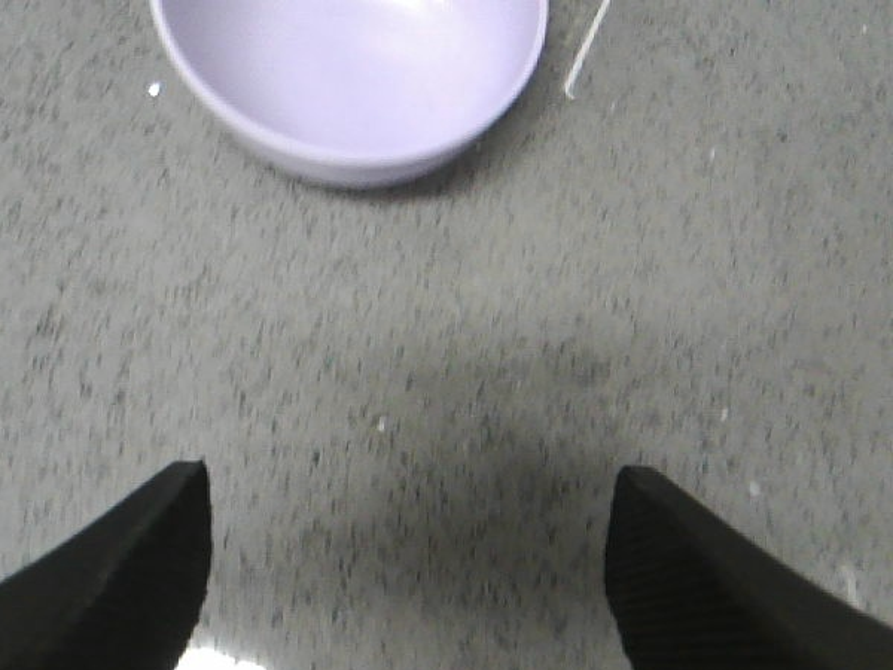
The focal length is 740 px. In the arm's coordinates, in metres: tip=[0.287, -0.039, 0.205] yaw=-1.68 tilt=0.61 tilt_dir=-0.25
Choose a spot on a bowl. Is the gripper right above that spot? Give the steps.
Bowl: at (349, 93)
Where the gripper would land: (363, 512)
Offset right in the image ≈ -0.011 m
Offset up in the image ≈ 0.165 m
Image right, in the arm's axes = (cos(yaw), sin(yaw)) = (cos(-1.68), sin(-1.68)) = (-0.109, -0.994)
Image up, in the arm's axes = (-sin(yaw), cos(yaw)) = (0.994, -0.109)
Move = offset right × image right + offset up × image up = -0.011 × (-0.109, -0.994) + 0.165 × (0.994, -0.109) = (0.165, -0.007) m
Goal = tip + move = (0.287, -0.039) + (0.165, -0.007) = (0.452, -0.046) m
Distance to move = √(0.165² + (-0.007)²) = 0.165 m
Lined up (within 0.02 m)? 0.165 ≥ 0.02, so no
